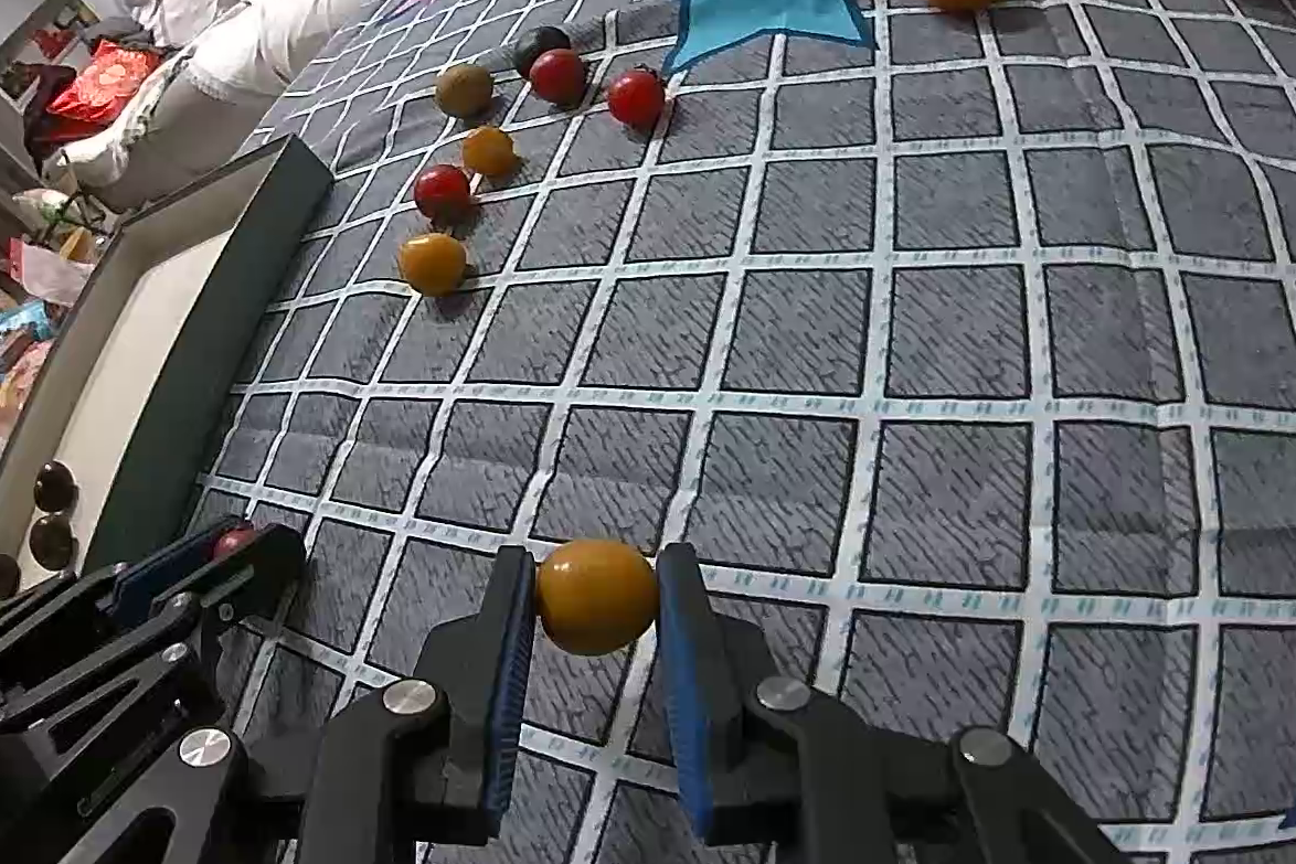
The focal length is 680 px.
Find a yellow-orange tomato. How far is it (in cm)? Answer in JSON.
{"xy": [597, 594], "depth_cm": 11.0}
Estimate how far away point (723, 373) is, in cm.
16.2
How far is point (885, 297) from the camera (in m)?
0.153
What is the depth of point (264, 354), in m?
0.269
